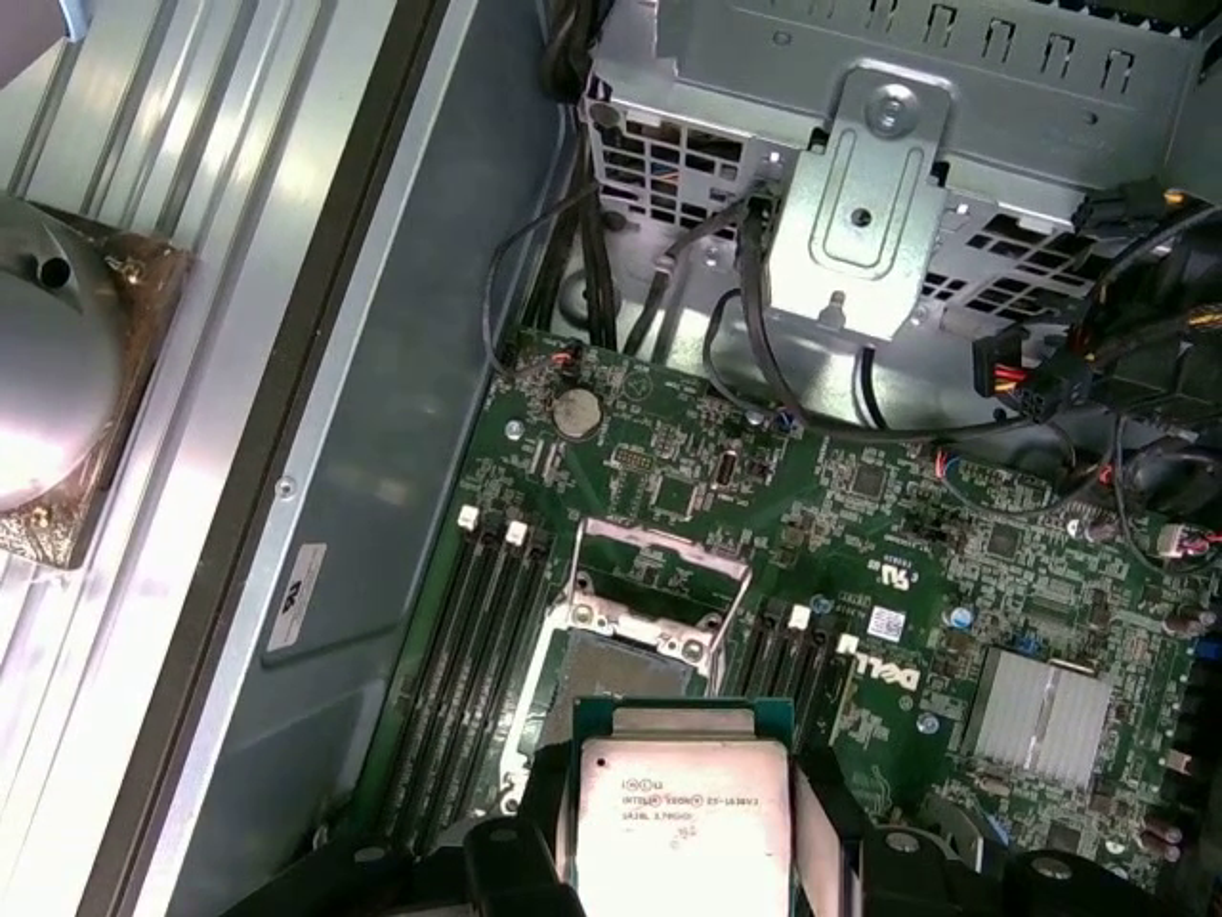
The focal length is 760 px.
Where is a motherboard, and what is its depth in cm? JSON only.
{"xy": [1058, 696], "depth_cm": 28.7}
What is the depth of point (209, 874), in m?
0.21
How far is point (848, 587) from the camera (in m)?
0.31
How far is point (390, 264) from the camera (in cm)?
18.0
